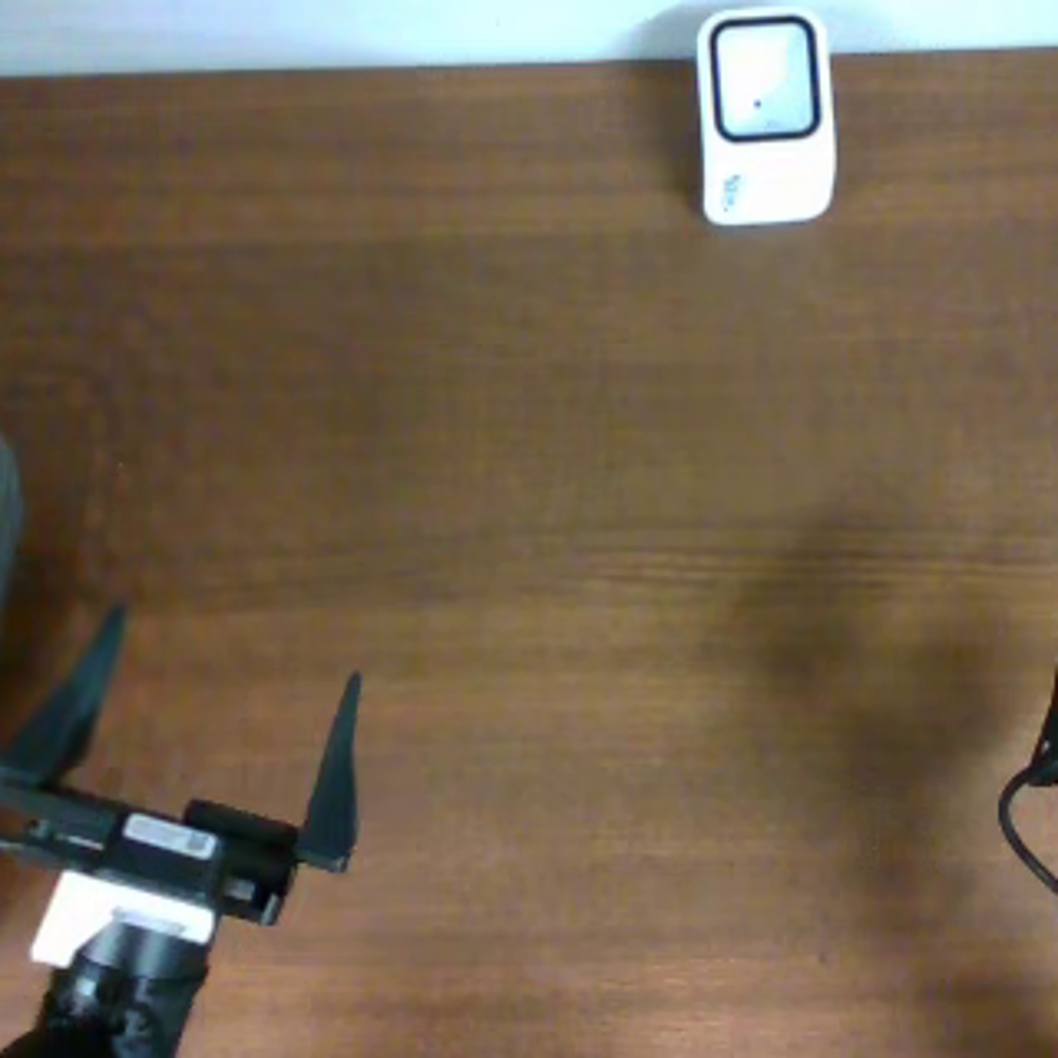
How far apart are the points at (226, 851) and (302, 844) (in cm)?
5.7
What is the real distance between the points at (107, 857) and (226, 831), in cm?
6.2
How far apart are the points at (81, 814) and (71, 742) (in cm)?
5.4
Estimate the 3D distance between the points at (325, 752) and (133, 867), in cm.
8.5
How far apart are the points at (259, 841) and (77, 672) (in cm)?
10.6
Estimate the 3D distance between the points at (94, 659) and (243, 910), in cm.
11.8
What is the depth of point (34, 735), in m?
0.596
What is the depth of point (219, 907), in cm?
59.8
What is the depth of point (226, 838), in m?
0.644
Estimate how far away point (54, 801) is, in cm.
59.0
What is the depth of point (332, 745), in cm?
61.9
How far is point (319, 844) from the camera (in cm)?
60.3
